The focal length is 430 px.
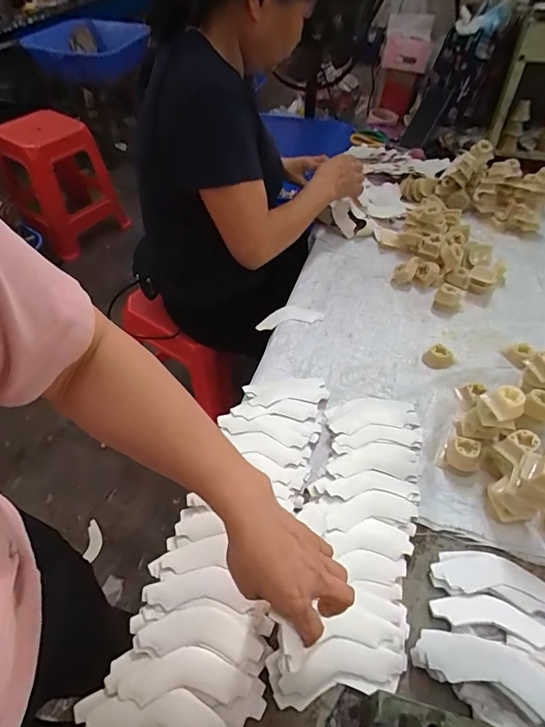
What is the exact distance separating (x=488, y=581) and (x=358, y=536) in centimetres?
14.5

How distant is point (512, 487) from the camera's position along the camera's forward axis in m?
0.506

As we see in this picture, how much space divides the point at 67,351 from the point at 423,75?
4.876 feet

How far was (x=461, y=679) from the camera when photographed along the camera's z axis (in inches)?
15.23

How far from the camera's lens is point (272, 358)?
0.693 metres

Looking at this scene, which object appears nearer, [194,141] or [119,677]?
[119,677]

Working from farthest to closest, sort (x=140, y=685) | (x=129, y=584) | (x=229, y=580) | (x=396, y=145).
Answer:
1. (x=396, y=145)
2. (x=129, y=584)
3. (x=229, y=580)
4. (x=140, y=685)

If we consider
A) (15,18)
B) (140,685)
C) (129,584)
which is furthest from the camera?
(15,18)

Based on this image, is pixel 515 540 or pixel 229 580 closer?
pixel 229 580

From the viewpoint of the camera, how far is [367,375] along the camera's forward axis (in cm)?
67.5

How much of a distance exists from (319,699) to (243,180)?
2.174 feet

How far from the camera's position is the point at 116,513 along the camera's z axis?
1.205 meters

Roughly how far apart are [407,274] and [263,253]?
297 millimetres

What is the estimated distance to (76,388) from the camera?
0.310 m

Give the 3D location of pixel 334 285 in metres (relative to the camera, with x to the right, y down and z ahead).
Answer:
(0.118, -0.149, 0.825)

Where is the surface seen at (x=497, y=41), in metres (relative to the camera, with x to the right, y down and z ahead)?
(0.541, -0.777, 1.046)

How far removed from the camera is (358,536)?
0.494 m

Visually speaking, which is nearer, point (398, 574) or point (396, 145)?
point (398, 574)

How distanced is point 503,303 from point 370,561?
1.840 feet

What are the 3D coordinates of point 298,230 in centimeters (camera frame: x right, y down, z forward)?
(4.6, -23.3, 76.3)

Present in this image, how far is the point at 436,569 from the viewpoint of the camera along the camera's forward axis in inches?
18.86

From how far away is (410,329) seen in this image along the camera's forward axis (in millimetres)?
752

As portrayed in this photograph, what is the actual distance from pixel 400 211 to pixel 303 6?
0.449 m
